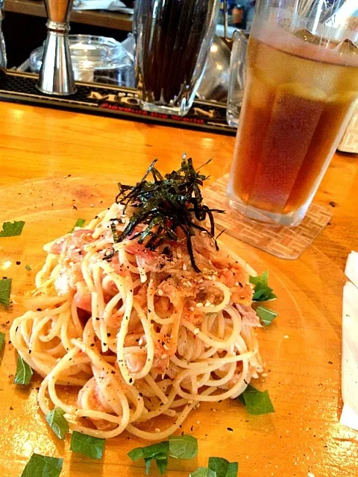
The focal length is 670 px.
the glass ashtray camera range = 78.4 cm.
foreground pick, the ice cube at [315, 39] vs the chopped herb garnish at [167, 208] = The chopped herb garnish.
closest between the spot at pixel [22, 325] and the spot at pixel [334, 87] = The spot at pixel [22, 325].
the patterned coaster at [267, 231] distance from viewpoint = 50.0 cm.
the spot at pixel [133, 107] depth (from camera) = 65.5 cm.
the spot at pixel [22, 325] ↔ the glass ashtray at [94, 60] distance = 47.5 cm.
